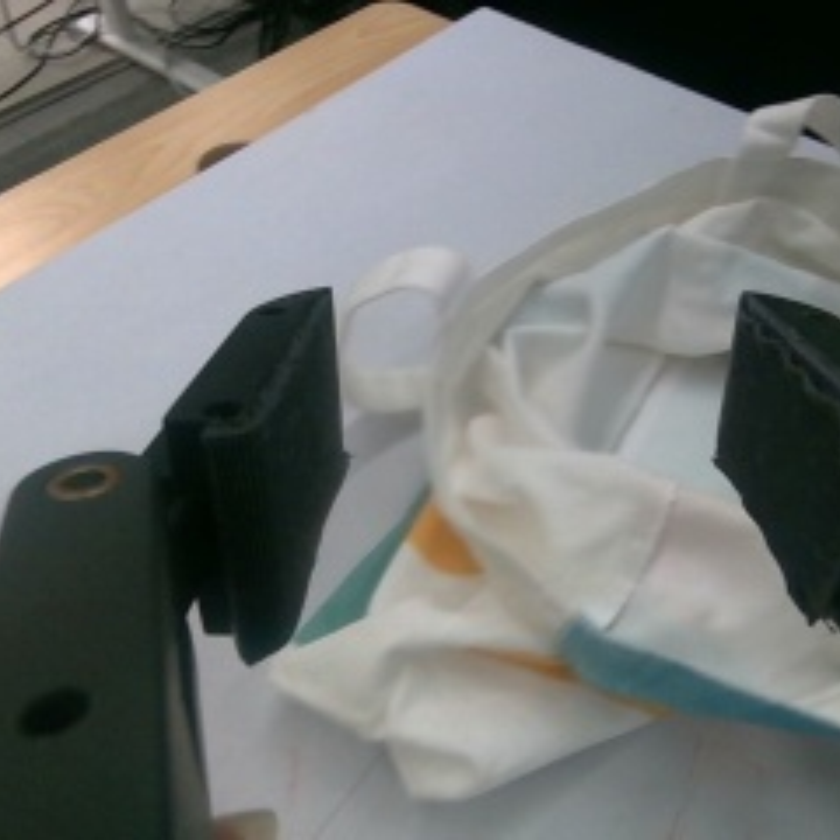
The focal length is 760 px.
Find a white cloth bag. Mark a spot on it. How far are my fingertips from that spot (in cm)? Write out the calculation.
Where the fingertips would meet: pixel (516, 387), depth ≈ 10.8 cm
White cloth bag: pixel (491, 656), depth ≈ 23.9 cm
Forward = object depth - fingertip depth = 23.9 - 10.8 = 13.1 cm
Right of the fingertips ≈ -0.2 cm
Down from the fingertips ≈ 7.9 cm
Total distance = √(forward² + right² + down²) = √(13.1² + (-0.2)² + 7.9²) = 15.3 cm
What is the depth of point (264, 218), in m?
0.43
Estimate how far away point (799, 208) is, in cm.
34.8
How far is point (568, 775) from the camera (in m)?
0.26
